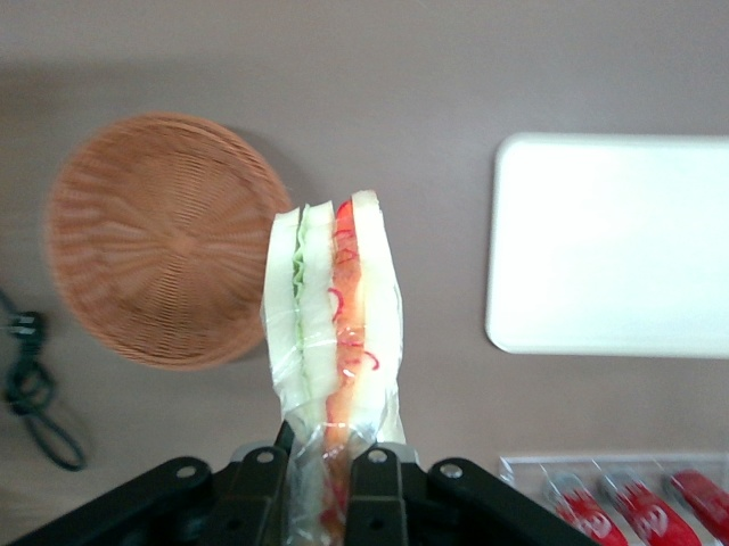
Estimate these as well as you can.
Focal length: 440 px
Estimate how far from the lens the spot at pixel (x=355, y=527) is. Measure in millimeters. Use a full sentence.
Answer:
The camera sees the spot at pixel (x=355, y=527) at a depth of 84 millimeters.
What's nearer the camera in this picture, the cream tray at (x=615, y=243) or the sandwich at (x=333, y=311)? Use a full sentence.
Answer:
Of the cream tray at (x=615, y=243) and the sandwich at (x=333, y=311), the lower depth value goes to the sandwich.
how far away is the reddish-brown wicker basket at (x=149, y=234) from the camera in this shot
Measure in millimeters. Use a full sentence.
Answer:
In camera coordinates, the reddish-brown wicker basket at (x=149, y=234) has a depth of 539 millimeters.
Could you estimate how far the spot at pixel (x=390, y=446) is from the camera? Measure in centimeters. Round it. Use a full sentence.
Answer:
The z-distance from the camera to the spot at pixel (x=390, y=446) is 13 centimeters.
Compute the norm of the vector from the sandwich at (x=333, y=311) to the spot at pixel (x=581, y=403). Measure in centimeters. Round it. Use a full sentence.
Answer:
Going straight from the sandwich at (x=333, y=311) to the spot at pixel (x=581, y=403) covers 54 centimeters.
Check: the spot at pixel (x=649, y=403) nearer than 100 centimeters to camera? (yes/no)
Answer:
Yes
